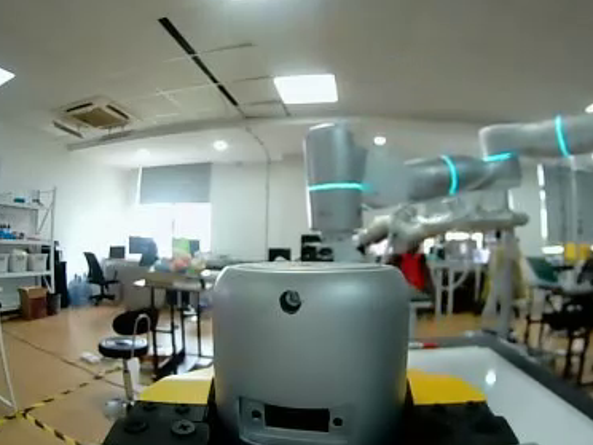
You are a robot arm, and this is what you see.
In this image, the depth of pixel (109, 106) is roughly 3.40 m.
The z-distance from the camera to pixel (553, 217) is 3.89 m.
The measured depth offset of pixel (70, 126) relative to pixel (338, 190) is 3.25 m.
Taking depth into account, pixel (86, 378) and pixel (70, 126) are 3.48 m apart.
